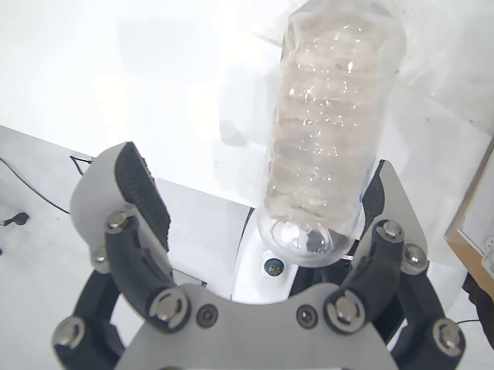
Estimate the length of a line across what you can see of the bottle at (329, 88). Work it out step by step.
True size ≈ 5.3 cm
Edge pixels: (280, 77), (385, 102)
Apparent size = √((385 − 280)² + (102 − 77)²) = 108 px
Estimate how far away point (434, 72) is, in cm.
15.0
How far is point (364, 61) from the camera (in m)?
0.106
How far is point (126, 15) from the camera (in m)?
0.163
